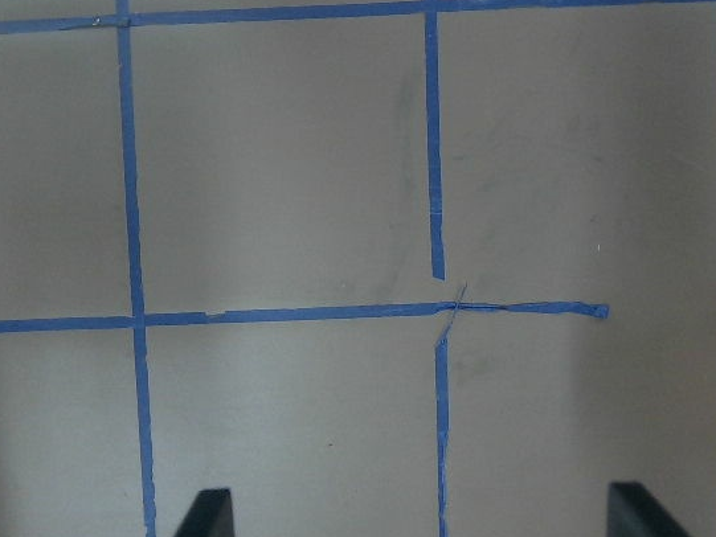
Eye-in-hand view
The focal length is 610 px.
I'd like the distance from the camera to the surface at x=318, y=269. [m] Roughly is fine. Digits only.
0.50
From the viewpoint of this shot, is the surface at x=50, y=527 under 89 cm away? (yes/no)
Yes
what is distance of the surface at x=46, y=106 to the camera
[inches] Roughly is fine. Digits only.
19
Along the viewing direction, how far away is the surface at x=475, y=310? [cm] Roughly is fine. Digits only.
50
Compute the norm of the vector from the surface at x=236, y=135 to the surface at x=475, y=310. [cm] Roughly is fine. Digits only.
24
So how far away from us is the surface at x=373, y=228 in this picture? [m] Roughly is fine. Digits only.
0.49
